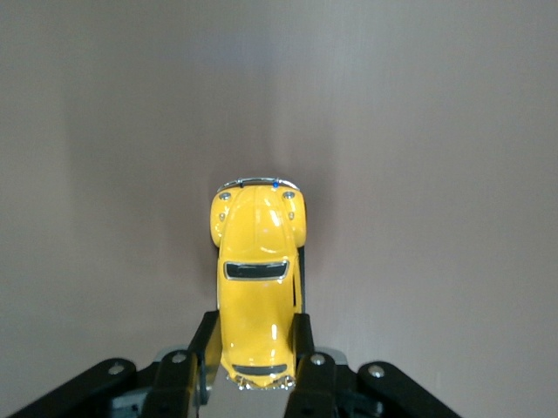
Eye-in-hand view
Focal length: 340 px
Quick one: the spot at x=461, y=137 nearer the lens than the car at x=256, y=279? Write 1 for yes and 0 for no.
0

What's the distance from my viewpoint to the spot at x=486, y=387? Roughly is fine.
19 cm

Where along the depth axis is the spot at x=132, y=191, counting from the camera? Roughly is fine.
18 cm

If I drew a straight line from the spot at x=29, y=365 to the spot at x=486, y=387, how long would it be? Roughly is fine.
26 cm

camera to the spot at x=449, y=205 distance pls
Roughly is fine.
18 cm

The car at x=256, y=279 and the spot at x=475, y=70: distance? Roughly is fine.
15 cm

